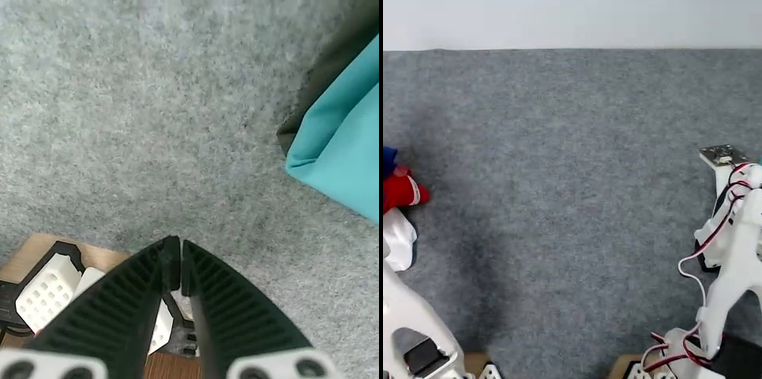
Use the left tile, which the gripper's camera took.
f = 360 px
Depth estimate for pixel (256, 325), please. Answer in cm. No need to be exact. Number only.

9

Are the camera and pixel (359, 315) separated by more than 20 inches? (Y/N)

N

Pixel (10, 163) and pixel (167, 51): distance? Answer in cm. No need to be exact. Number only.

12

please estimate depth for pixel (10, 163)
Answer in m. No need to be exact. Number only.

0.21

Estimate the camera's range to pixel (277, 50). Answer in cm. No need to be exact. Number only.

16

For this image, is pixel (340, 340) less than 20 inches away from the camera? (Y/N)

Y

